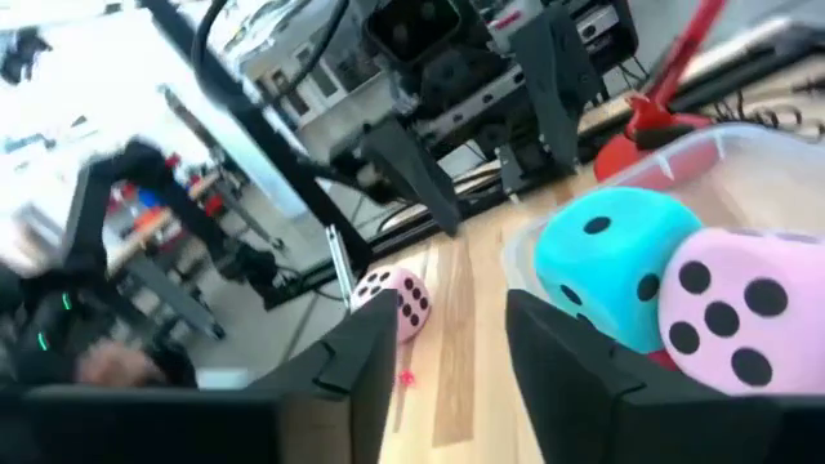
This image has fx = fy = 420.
Along the approach axis only, how far from the fingertips to the pink die located at (743, 288)? I need it in mm. Answer in JSON.
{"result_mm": 74}

Sideways adjustment for the pink die located at (743, 288)? I need it in mm. Answer in JSON. Positive means right.
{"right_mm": 140}

